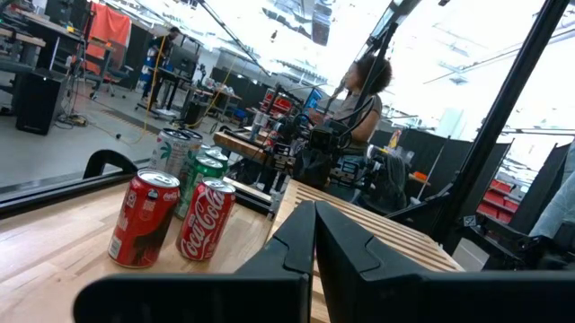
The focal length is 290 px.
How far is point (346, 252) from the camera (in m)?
0.07
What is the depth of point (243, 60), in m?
5.55
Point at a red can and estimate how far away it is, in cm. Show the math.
Location: (153, 194)
Opposite edges: (128, 265), (160, 171)
Apparent size = √((160 − 128)² + (265 − 171)²) = 99 px
Real size ≈ 13.4 cm
Depth = focal length × real size / apparent size = 290 × 13.4 / 99 = 39.3 cm
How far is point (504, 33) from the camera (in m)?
4.02
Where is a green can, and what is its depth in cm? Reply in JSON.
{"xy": [214, 153], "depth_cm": 60.9}
